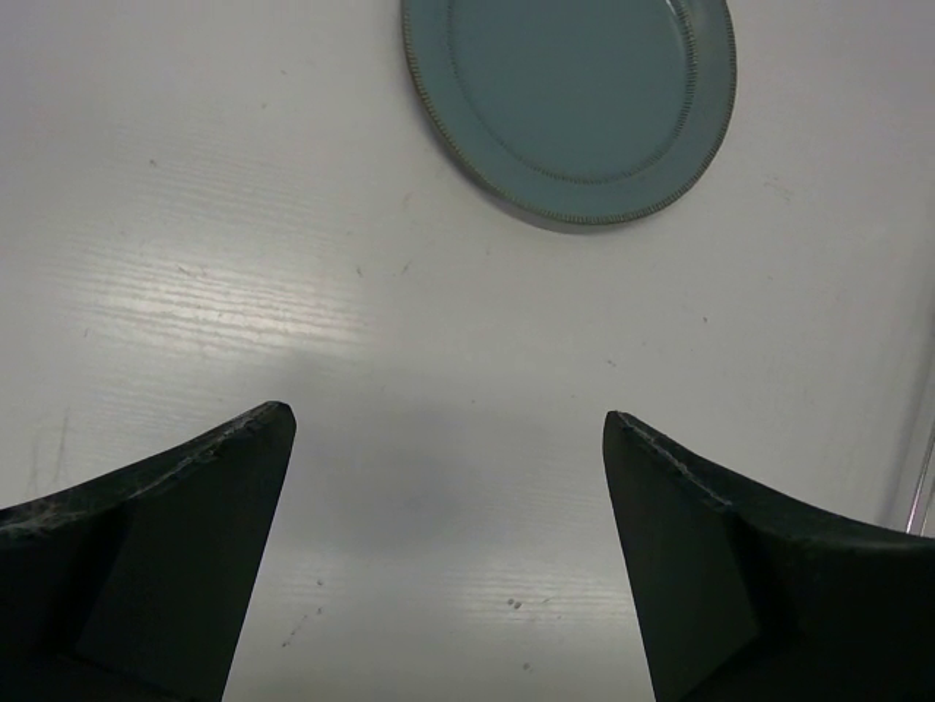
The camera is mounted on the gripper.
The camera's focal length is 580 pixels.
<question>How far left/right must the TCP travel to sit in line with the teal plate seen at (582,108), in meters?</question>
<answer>0.07 meters to the right</answer>
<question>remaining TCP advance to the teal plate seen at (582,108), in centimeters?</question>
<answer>25 centimeters</answer>
